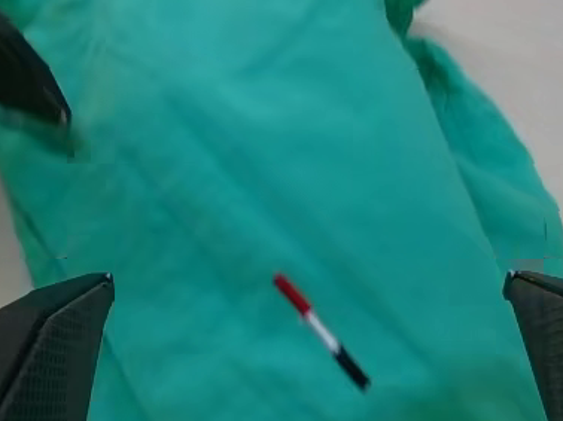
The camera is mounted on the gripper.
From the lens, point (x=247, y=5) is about 19.7 cm away.
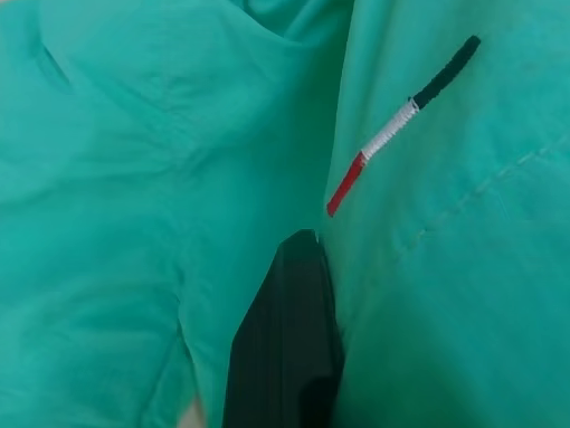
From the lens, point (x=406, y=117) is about 7.0 cm away.
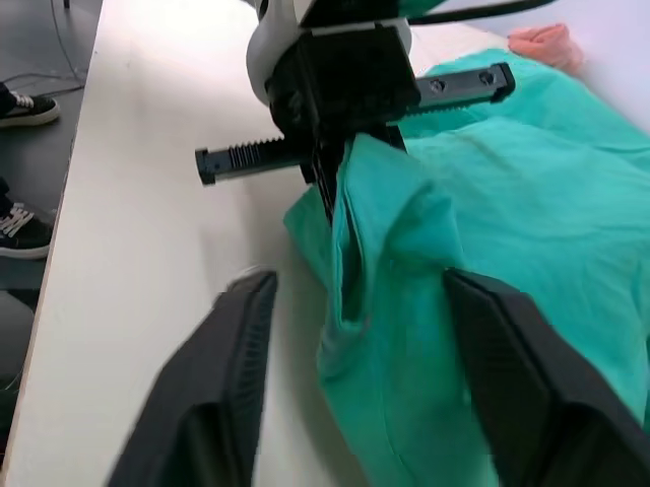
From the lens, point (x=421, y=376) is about 10.3 cm away.
